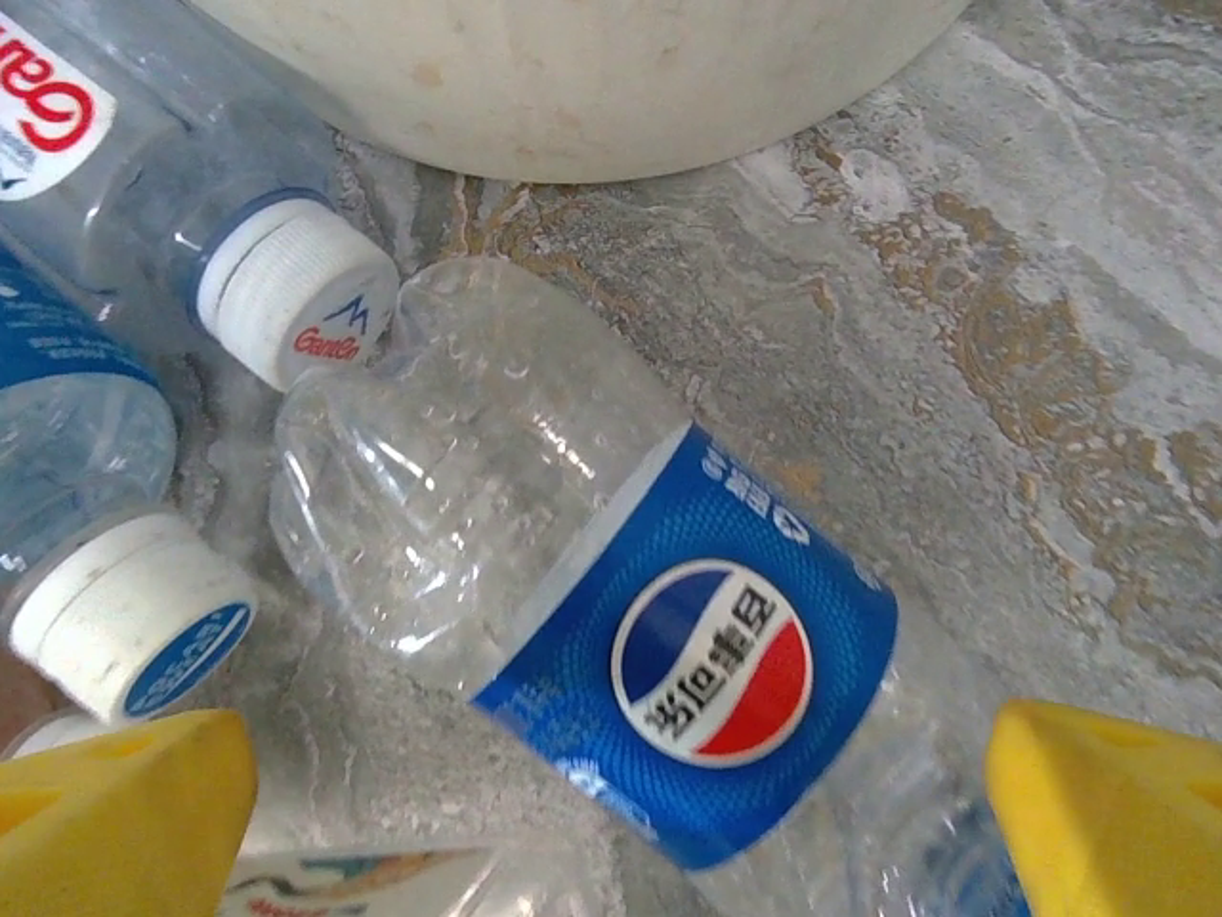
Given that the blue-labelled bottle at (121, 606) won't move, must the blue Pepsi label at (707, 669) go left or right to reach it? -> left
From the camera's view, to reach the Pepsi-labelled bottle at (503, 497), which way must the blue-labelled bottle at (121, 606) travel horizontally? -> right
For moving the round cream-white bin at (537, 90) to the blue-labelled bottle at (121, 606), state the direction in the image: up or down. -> down
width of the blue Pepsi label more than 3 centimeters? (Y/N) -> Y
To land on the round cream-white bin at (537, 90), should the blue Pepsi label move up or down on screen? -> up
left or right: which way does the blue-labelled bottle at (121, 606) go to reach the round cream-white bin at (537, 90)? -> right
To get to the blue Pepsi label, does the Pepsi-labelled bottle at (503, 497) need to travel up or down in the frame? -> down
